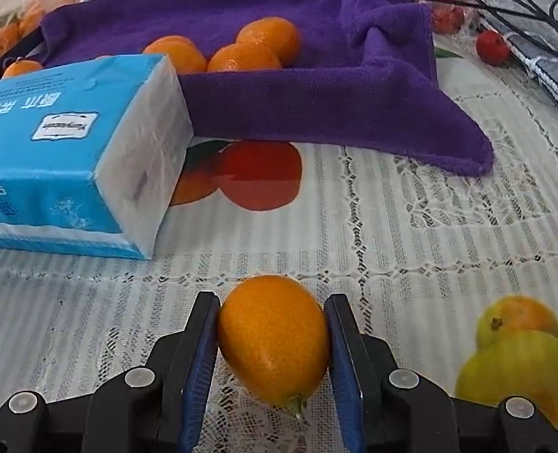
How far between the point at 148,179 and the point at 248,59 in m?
0.087

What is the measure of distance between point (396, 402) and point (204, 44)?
0.289 meters

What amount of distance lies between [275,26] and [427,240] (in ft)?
0.533

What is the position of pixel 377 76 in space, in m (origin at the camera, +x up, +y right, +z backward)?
(0.069, 0.046, -0.168)

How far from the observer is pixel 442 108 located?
17.2cm

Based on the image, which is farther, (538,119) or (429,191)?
(538,119)

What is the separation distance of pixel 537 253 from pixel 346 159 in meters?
0.102

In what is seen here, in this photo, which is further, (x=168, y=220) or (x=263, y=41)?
(x=263, y=41)

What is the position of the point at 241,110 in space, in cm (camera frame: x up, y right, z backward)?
(5.8, -1.9, -19.1)

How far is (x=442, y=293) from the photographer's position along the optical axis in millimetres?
138

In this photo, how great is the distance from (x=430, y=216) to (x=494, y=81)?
140 millimetres

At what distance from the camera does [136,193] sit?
144 millimetres

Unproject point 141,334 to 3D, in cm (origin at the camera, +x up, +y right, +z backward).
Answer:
(-4.1, -5.1, -13.7)

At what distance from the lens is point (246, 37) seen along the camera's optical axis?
0.227 meters

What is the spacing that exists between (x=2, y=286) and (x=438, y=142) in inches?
8.80

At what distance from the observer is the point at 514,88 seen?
221 millimetres

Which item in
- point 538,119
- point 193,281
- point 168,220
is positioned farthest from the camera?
point 538,119

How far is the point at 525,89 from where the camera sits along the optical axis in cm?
22.3

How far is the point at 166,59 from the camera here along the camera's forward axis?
164mm

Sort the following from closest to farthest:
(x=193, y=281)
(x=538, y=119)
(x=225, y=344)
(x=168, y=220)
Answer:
(x=225, y=344) → (x=193, y=281) → (x=168, y=220) → (x=538, y=119)

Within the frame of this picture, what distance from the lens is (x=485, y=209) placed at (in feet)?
0.529

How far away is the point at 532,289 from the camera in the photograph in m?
0.133

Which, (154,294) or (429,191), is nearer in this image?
(154,294)
